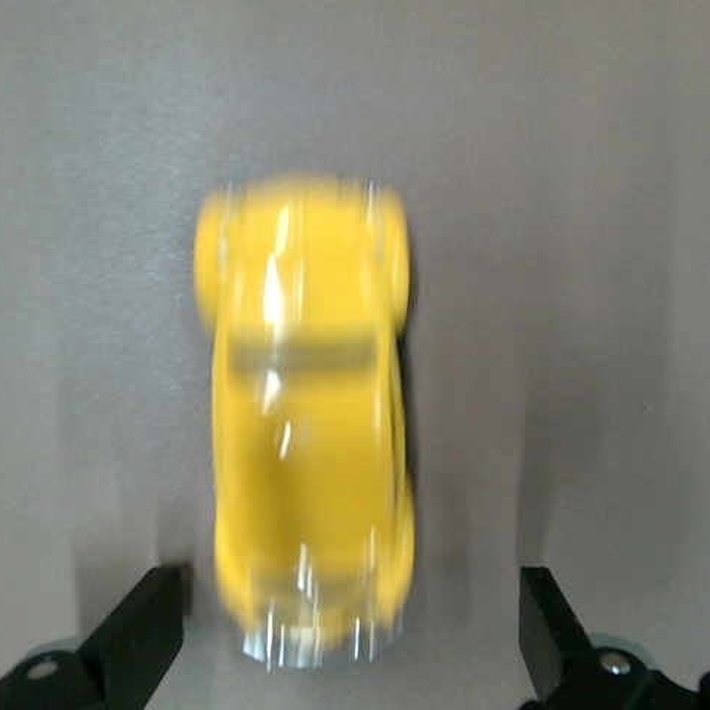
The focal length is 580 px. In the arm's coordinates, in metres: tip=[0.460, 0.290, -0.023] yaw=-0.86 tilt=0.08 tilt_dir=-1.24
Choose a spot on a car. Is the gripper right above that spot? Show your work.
Car: at (302, 255)
Spot straight below the gripper: (351, 578)
Gap right in the picture ≈ -0.009 m
Gap up in the picture ≈ 0.089 m
Picture right, in the arm's axes = (cos(yaw), sin(yaw)) = (cos(-0.86), sin(-0.86)) = (0.652, -0.758)
Picture up, in the arm's axes = (-sin(yaw), cos(yaw)) = (0.758, 0.652)
Move = gap right * picture right + gap up * picture up = -0.009 * (0.652, -0.758) + 0.089 * (0.758, 0.652) = (0.062, 0.065) m
Target = tip + move = (0.460, 0.290) + (0.062, 0.065) = (0.522, 0.355) m
Length of the move = sqrt(0.062^2 + 0.065^2) = 0.090 m
Lined up (within 0.02 m)? 0.090 >= 0.02, so no
